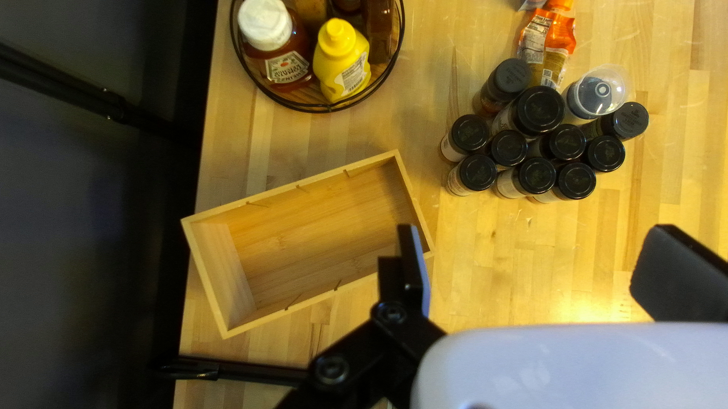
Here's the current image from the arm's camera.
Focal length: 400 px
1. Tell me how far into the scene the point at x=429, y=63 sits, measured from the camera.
Looks like 58.3cm.
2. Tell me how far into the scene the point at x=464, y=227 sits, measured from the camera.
Looks like 57.3cm.
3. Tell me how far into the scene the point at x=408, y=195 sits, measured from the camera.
Looks like 52.3cm.
